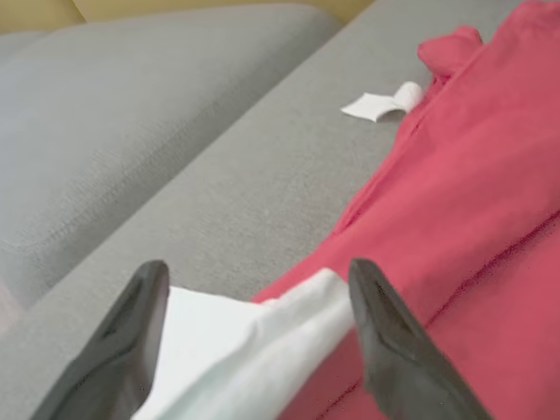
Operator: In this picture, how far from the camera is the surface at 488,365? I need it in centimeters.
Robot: 13.7 cm from the camera.
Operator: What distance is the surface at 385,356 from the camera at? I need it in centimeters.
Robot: Roughly 8.0 cm.
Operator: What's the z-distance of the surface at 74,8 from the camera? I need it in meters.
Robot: Roughly 1.405 m from the viewpoint.
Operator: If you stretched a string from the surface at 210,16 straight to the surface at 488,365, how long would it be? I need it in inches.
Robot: Around 29.4 in.
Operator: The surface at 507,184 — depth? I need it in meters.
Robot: Approximately 0.173 m.
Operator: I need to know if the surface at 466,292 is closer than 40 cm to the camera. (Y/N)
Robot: Y.
